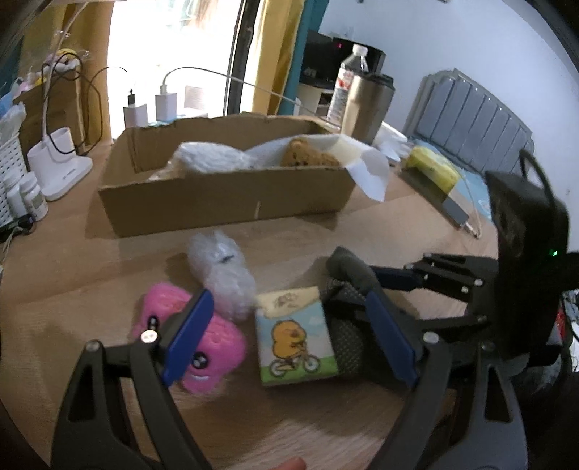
In camera coordinates, the spot at pixel <372, 184> has a depth of 0.213 meters.
From where the picture was taken, the pink plush toy at <214, 337> is about 0.113 meters away.
Of the cartoon-printed tissue pack at <295, 344> and the spot at pixel <303, 63>, the one with the larger depth is the spot at pixel <303, 63>.
The spot at pixel <366, 97> appears at a camera distance of 0.329 meters.
The spot at pixel <226, 263> sits 0.137 meters from the camera.
The range from the camera to the spot at pixel <279, 71> is 0.835 meters.
From the lens, the spot at pixel <246, 278> is about 0.138 meters away.
